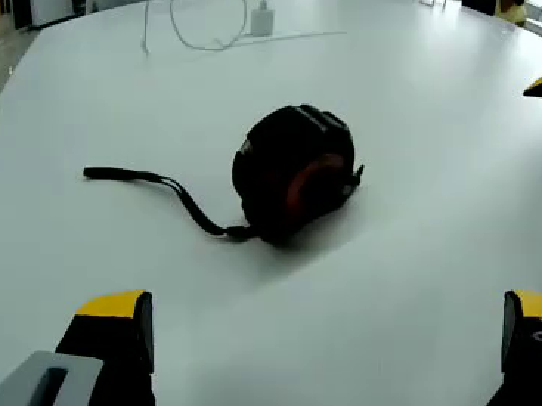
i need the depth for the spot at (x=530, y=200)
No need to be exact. From where the picture was taken, the spot at (x=530, y=200) is about 10 inches away.
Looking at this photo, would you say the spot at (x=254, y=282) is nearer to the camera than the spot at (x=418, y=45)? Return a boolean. True
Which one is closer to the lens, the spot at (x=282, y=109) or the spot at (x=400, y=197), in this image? Of the spot at (x=282, y=109) and the spot at (x=400, y=197), the camera is closer to the spot at (x=282, y=109).
